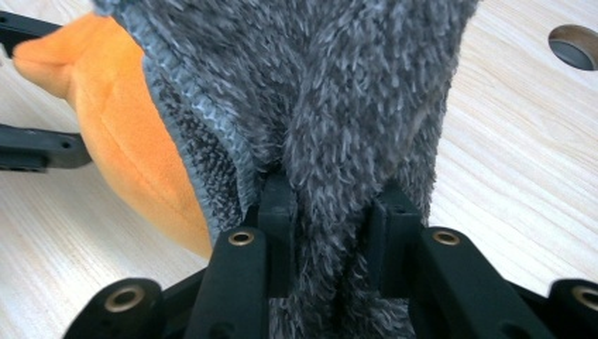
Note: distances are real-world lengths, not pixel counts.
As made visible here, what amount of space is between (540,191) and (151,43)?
0.787ft

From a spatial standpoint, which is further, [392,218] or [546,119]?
[546,119]

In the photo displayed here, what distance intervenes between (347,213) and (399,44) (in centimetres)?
4.3

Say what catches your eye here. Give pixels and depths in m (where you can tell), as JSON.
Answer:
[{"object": "cloth", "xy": [318, 141], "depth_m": 0.079}, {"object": "plush", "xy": [133, 154]}]

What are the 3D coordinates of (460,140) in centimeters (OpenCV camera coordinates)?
(11.5, -2.0, 21.7)

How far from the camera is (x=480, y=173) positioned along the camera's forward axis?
8.17 inches

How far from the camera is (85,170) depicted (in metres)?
0.205

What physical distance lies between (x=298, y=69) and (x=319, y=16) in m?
0.015

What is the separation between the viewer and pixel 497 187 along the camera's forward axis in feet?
0.668

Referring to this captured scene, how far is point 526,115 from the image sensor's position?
0.742ft

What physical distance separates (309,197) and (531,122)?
0.224 meters

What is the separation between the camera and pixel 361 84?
7.4 cm

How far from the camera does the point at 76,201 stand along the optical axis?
19.6cm

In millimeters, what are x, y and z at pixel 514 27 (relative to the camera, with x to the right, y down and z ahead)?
(186, -122, 262)

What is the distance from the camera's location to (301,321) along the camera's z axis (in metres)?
0.088

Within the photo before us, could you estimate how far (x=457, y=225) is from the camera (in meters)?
0.193

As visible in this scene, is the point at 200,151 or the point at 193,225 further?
the point at 193,225

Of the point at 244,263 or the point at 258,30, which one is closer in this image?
the point at 244,263
